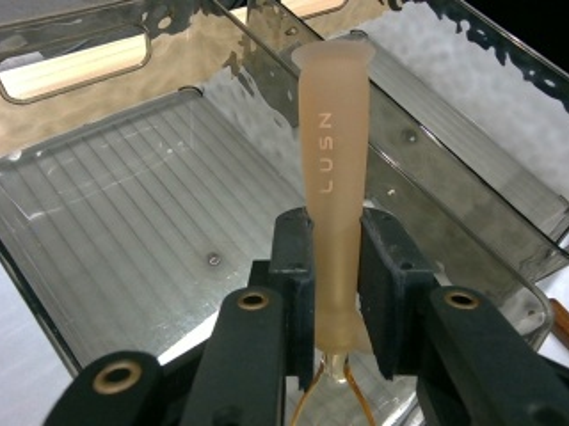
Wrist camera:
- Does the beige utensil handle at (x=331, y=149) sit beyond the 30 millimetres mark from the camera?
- yes
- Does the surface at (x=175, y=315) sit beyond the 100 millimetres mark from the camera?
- yes
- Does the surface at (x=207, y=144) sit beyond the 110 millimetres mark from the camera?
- yes
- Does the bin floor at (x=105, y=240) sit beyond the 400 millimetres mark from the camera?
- no
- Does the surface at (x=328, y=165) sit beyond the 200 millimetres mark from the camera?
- no
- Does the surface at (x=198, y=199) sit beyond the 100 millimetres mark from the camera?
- yes
